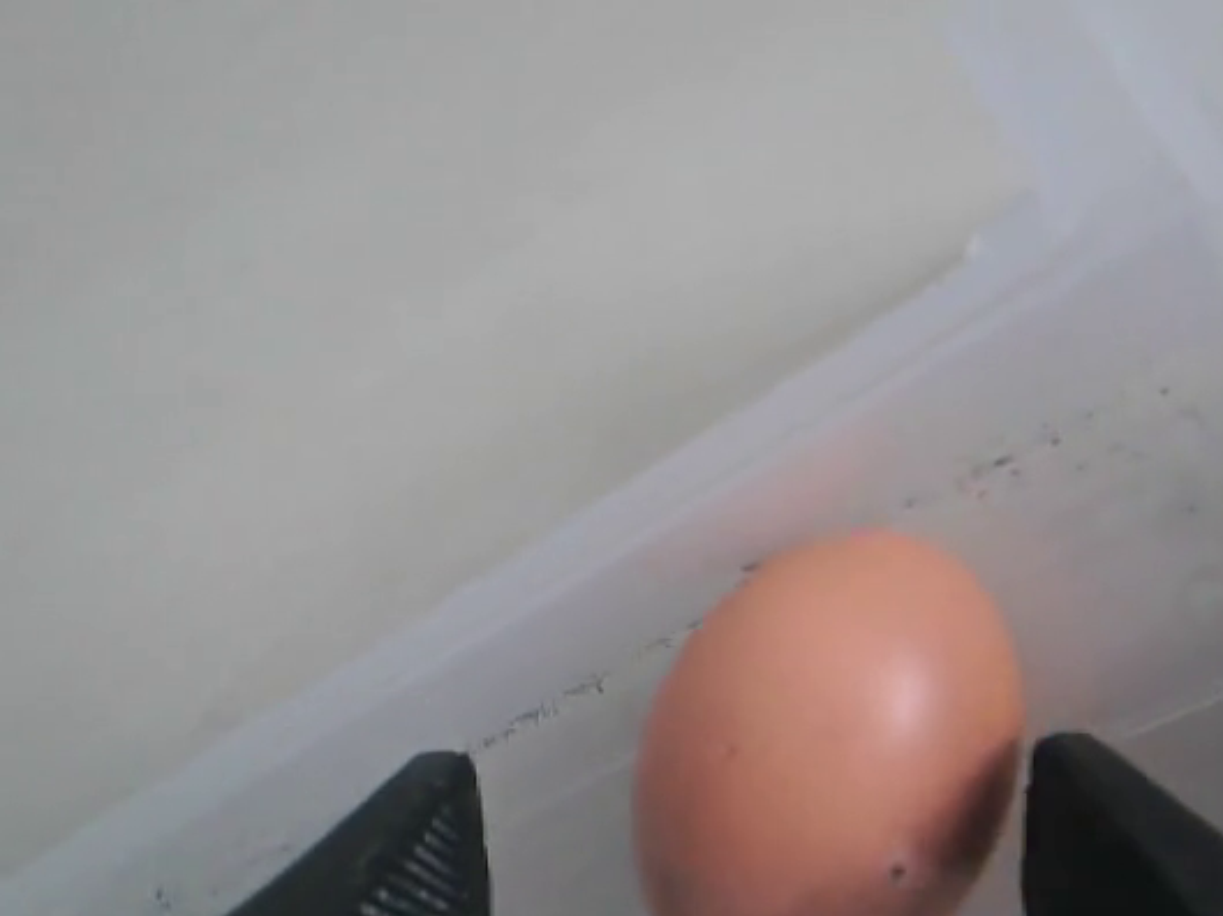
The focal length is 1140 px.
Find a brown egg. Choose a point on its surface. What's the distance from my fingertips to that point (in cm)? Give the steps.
Where the fingertips would meet: at (751, 832), depth ≈ 12.0 cm
Brown egg: at (828, 757), depth ≈ 11.1 cm
Ahead = object depth - fingertip depth = 11.1 - 12.0 = -0.9 cm
Right of the fingertips ≈ 0.7 cm
Down from the fingertips ≈ -1.0 cm
Distance = sqrt(ahead^2 + right^2 + down^2) = sqrt((-0.9)^2 + 0.7^2 + (-1.0)^2) = 1.5 cm
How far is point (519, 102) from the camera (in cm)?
18.8
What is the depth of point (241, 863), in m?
0.212
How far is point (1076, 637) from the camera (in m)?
0.150
